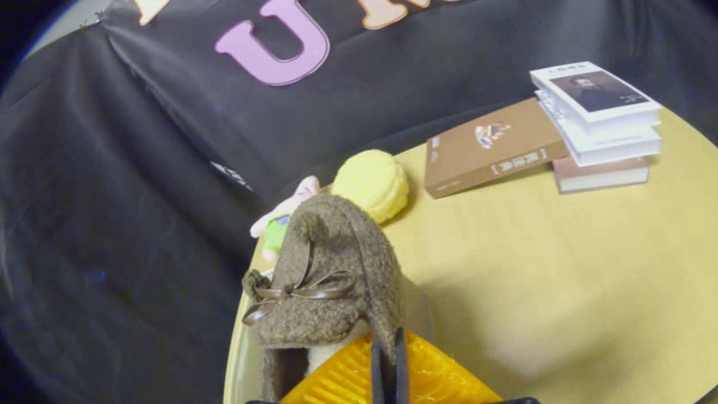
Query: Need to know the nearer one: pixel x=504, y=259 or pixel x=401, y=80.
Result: Closer: pixel x=504, y=259
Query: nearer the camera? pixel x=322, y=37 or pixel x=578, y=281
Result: Pixel x=578, y=281 is the nearer one.
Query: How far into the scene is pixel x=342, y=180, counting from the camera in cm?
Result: Somewhere near 54.1 cm.
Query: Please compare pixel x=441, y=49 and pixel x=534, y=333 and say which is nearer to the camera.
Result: Pixel x=534, y=333 is nearer the lens.
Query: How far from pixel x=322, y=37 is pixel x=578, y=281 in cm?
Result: It's about 82.1 cm.
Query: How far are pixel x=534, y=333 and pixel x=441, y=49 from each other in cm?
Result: It comes to 74.5 cm.
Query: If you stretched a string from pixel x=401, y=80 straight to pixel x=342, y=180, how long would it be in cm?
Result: About 40.5 cm.
